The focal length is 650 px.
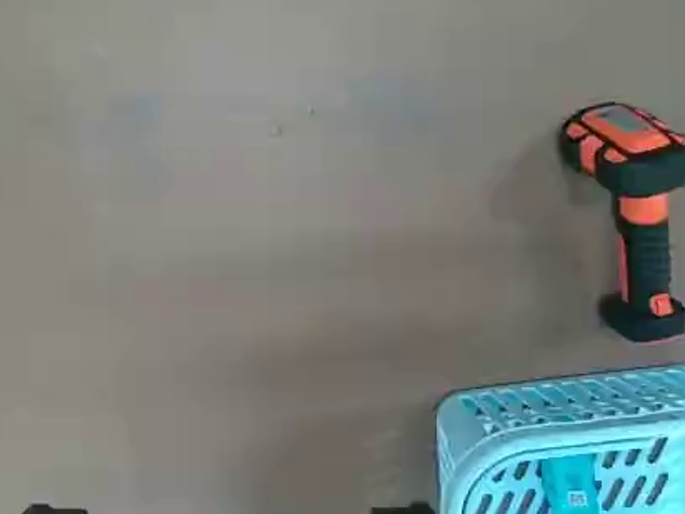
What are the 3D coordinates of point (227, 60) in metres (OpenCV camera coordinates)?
(-0.097, -0.164, 0.548)

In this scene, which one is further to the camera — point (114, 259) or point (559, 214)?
point (559, 214)

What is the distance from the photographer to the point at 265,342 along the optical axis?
59.0 centimetres

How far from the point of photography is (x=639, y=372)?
2.041ft

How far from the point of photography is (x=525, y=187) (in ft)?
1.95

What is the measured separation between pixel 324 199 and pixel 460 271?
140 millimetres

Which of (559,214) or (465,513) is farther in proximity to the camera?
(559,214)

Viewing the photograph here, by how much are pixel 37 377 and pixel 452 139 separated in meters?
0.43

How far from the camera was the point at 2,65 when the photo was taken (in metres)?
0.53

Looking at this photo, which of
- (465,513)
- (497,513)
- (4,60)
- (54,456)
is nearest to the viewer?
(465,513)

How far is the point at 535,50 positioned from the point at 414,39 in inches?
4.07

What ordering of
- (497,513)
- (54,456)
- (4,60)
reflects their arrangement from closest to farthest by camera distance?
(4,60) < (54,456) < (497,513)

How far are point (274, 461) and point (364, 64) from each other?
1.220 feet

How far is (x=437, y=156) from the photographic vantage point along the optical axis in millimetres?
581

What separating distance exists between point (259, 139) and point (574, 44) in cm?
27.6

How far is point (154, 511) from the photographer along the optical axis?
0.61 m

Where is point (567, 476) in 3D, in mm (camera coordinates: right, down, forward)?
(203, 199, 592)

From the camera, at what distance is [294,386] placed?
0.60 m

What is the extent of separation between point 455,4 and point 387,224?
0.19m

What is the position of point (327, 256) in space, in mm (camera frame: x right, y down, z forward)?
(-15, 0, 584)

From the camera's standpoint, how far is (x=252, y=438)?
60.4 centimetres

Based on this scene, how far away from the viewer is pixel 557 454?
17.37 inches
